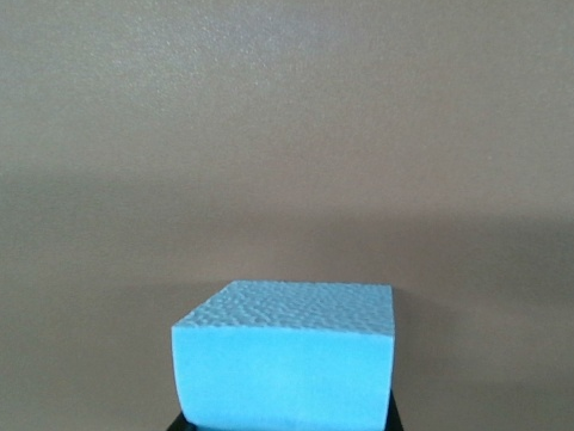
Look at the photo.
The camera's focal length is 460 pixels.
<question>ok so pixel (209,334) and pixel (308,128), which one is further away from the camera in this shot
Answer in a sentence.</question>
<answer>From the camera's viewpoint, the farther of pixel (209,334) and pixel (308,128) is pixel (308,128).</answer>
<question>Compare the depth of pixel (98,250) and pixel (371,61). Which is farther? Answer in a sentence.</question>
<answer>Of pixel (98,250) and pixel (371,61), the one farther from the camera is pixel (98,250).</answer>
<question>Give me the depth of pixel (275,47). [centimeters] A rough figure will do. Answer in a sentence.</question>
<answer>The depth of pixel (275,47) is 17 centimetres.</answer>
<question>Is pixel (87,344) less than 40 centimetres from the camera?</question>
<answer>yes</answer>
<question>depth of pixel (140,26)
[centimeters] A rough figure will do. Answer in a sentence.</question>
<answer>In this image, the depth of pixel (140,26) is roughly 17 centimetres.</answer>
